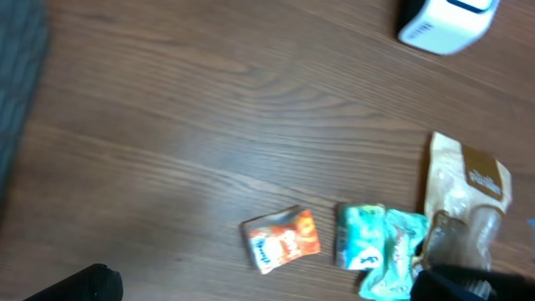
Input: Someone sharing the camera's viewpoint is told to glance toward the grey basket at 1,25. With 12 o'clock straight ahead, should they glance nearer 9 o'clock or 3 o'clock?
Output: 9 o'clock
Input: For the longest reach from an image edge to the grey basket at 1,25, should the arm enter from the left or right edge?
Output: right
